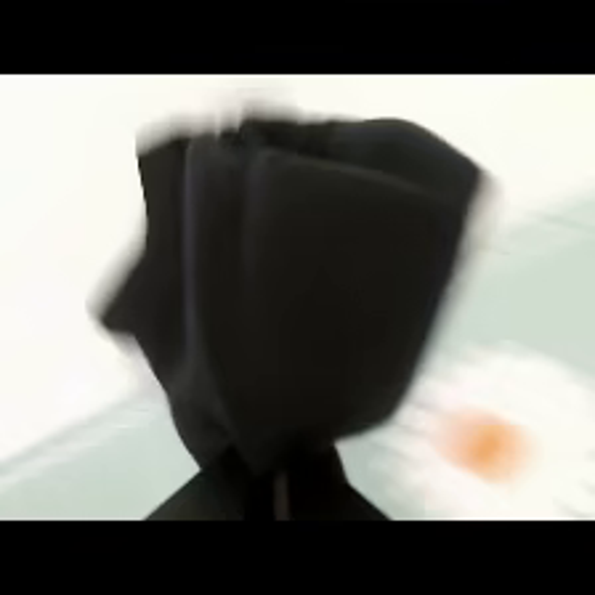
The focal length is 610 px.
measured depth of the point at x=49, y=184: 47 cm
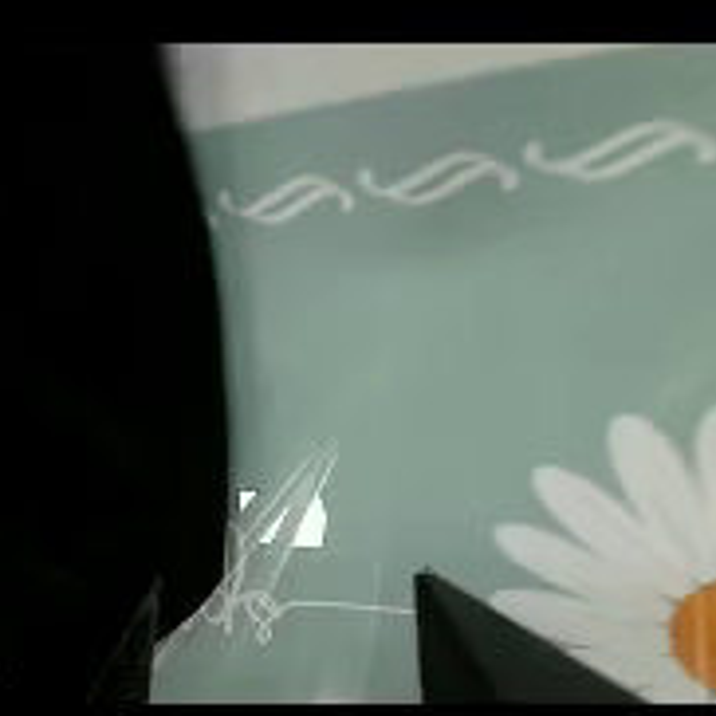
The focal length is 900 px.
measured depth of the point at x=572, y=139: 18 cm
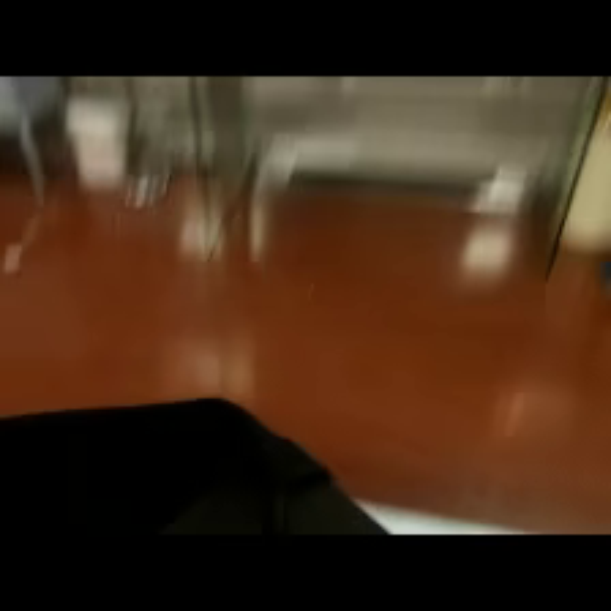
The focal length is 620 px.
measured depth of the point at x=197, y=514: 14 cm
